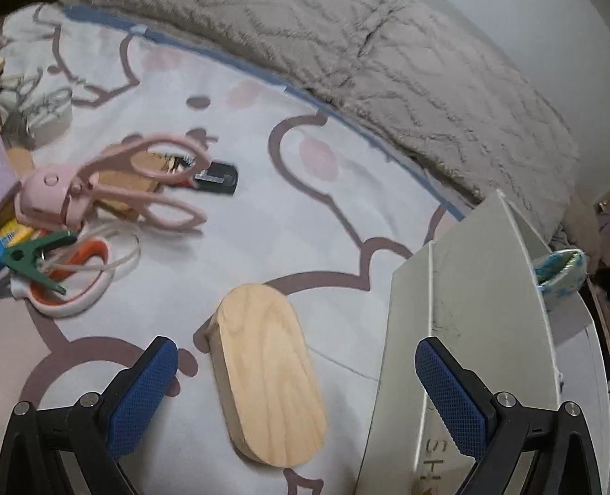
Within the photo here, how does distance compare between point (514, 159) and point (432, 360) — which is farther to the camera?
point (514, 159)

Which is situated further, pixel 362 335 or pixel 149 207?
pixel 362 335

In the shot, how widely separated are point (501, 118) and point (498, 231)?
51.7 centimetres

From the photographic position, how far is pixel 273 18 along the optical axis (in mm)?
373

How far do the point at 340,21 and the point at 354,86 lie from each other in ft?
0.473

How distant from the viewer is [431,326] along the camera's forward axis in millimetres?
157

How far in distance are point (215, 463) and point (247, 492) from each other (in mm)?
22

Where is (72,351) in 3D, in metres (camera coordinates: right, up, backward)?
(-0.108, -0.047, -0.091)

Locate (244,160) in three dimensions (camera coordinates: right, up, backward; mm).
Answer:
(-48, 70, -217)

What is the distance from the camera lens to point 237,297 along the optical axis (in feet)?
0.425

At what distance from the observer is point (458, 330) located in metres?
0.136

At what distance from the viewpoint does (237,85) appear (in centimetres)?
25.3

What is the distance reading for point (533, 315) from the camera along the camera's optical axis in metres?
0.093

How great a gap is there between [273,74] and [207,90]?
22.3cm

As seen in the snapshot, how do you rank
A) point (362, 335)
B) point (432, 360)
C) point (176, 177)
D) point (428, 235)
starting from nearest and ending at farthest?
point (432, 360), point (176, 177), point (362, 335), point (428, 235)

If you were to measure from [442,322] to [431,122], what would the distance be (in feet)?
1.457

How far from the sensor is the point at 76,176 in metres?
0.110

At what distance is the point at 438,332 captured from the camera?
0.150 m

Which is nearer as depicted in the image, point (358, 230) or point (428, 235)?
point (358, 230)

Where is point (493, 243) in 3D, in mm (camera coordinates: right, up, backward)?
(114, 4, -143)

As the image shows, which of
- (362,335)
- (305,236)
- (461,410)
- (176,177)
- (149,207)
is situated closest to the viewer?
(461,410)

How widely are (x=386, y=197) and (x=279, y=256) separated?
5.49 inches

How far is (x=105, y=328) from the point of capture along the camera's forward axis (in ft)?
0.350
